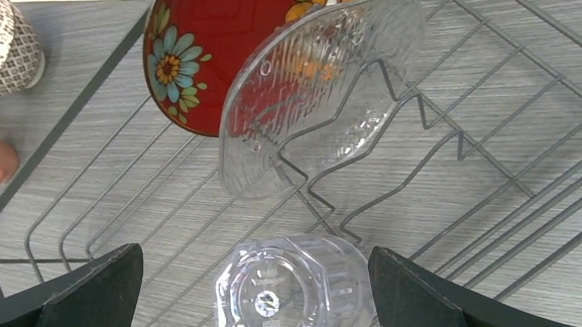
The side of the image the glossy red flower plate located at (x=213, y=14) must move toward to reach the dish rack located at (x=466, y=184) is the right.
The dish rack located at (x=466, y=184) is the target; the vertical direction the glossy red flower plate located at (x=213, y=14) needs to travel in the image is down.
